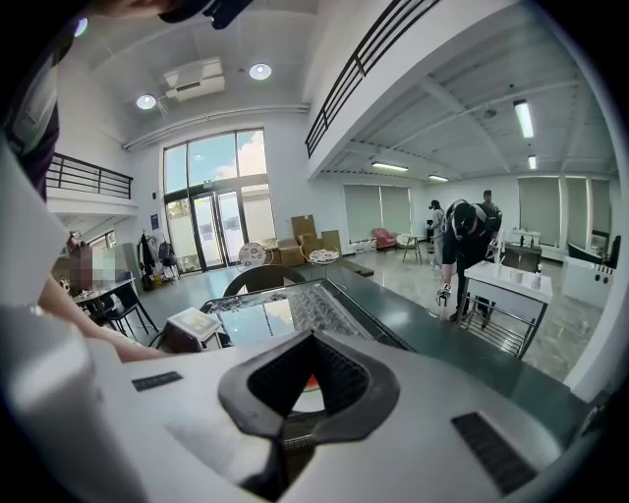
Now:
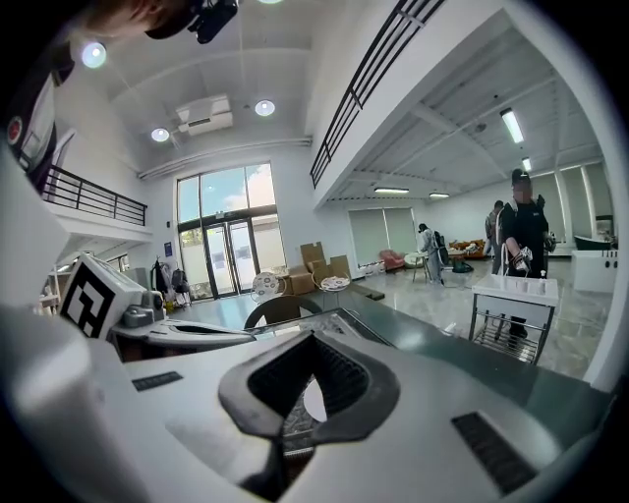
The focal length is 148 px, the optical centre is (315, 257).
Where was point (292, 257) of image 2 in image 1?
[282, 230]
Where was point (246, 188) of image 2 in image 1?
[236, 156]
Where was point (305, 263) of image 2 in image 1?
[295, 236]
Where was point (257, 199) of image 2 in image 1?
[248, 168]
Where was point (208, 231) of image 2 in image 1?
[196, 201]
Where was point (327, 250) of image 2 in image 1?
[319, 223]
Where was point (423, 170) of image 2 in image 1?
[424, 149]
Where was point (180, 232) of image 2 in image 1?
[167, 203]
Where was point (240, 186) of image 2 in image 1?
[230, 154]
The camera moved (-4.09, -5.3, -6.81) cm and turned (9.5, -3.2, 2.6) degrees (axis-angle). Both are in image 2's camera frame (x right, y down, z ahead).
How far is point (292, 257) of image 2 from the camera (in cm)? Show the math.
Same point in image 1: (282, 230)
Lens distortion: small
Without the rotation = (282, 230) rotated by (-9.5, 3.2, -2.6) degrees = (290, 256)
Disparity in x = 290 − 292 = -2 px, too small to triangulate
Depth ≈ 414.6 cm
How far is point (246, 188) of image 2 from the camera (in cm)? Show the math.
Same point in image 1: (236, 156)
Lens distortion: too large to triangulate
Depth ≈ 394.4 cm
